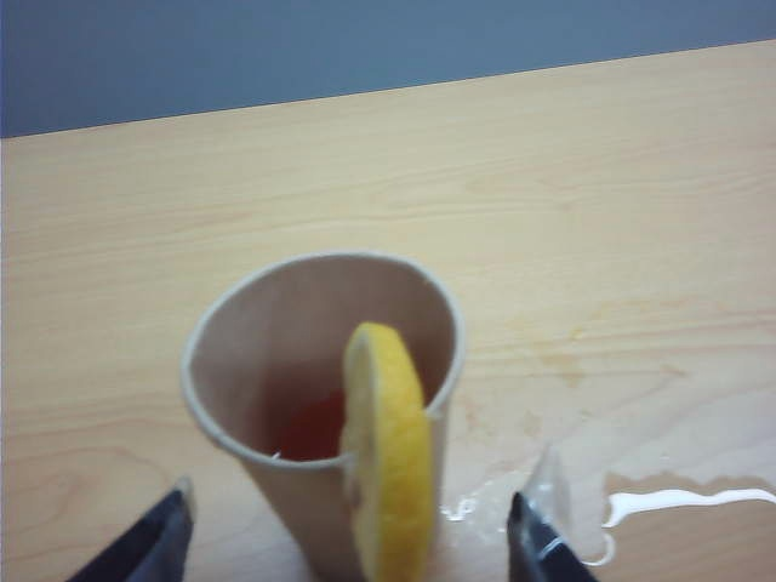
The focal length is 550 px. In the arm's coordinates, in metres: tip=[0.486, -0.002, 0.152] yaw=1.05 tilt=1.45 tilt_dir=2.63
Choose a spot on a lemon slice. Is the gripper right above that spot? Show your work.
Lemon slice: pixel (388, 455)
Going straight down, the gripper lands at: (345, 515)
Offset right in the image ~ 0.009 m
Offset up in the image ~ 0.000 m
Image right, in the arm's axes = (cos(yaw), sin(yaw)) = (cos(1.05), sin(1.05)) = (0.498, 0.867)
Image up, in the arm's axes = (-sin(yaw), cos(yaw)) = (-0.867, 0.498)
Move = offset right * image right + offset up * image up = 0.009 * (0.498, 0.867) + 0.000 * (-0.867, 0.498) = (0.004, 0.008) m
Target = tip + move = (0.486, -0.002) + (0.004, 0.008) = (0.490, 0.006) m
Distance to move = sqrt(0.004**2 + 0.008**2) = 0.009 m
Lined up (within 0.02 m)? 0.009 < 0.02, so yes
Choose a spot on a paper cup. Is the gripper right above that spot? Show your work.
Paper cup: pixel (261, 365)
Going straight down, the gripper lands at: (345, 515)
Offset right in the image ~ -0.038 m
Offset up in the image ~ 0.070 m
Image right, in the arm's axes = (cos(yaw), sin(yaw)) = (cos(1.05), sin(1.05)) = (0.498, 0.867)
Image up, in the arm's axes = (-sin(yaw), cos(yaw)) = (-0.867, 0.498)
Move = offset right * image right + offset up * image up = -0.038 * (0.498, 0.867) + 0.070 * (-0.867, 0.498) = (-0.080, 0.002) m
Target = tip + move = (0.486, -0.002) + (-0.080, 0.002) = (0.406, 0.000) m
Distance to move = sqrt((-0.080)**2 + 0.002**2) = 0.080 m
Lined up (within 0.02 m)? 0.080 >= 0.02, so no
